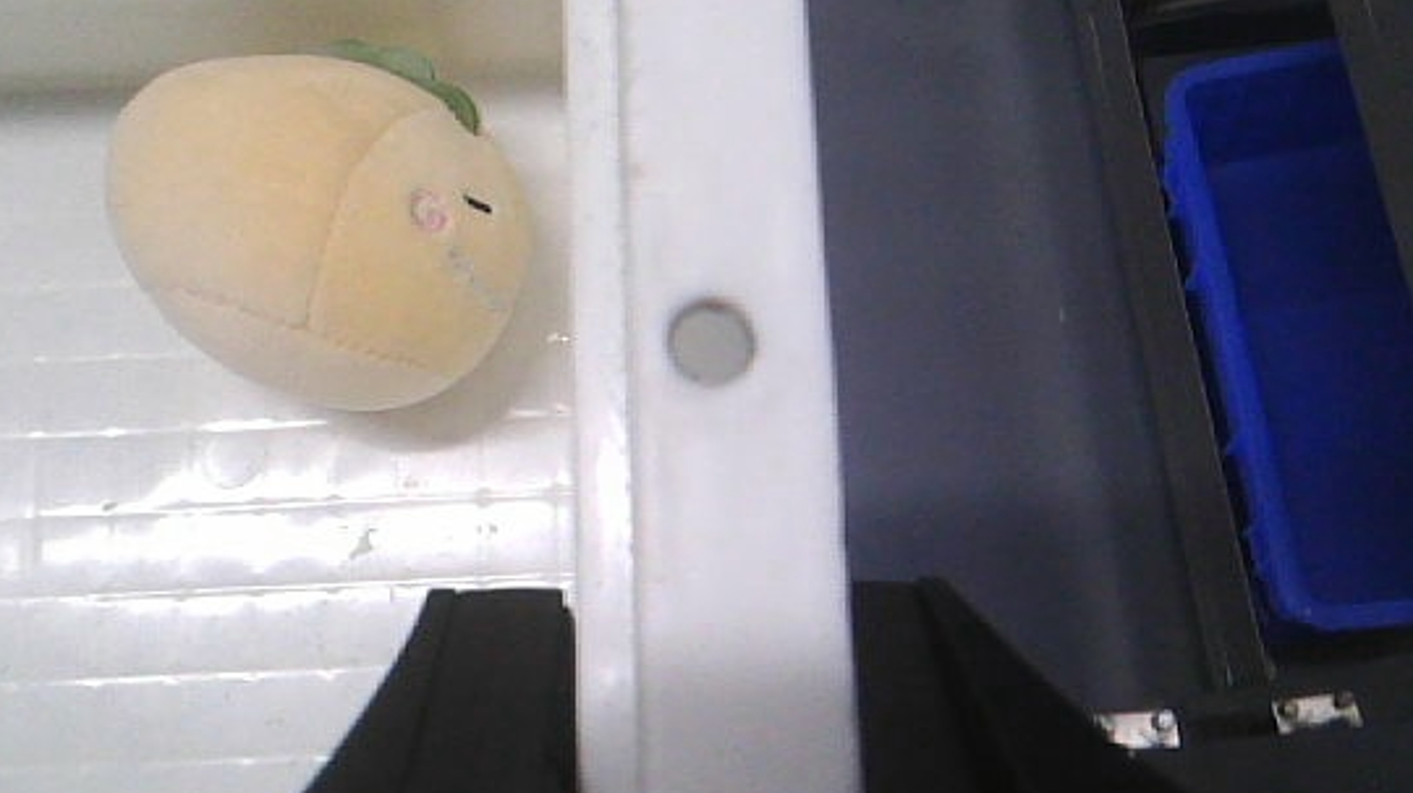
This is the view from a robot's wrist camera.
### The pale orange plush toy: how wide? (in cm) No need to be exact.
9

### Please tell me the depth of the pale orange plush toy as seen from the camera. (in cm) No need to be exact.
27

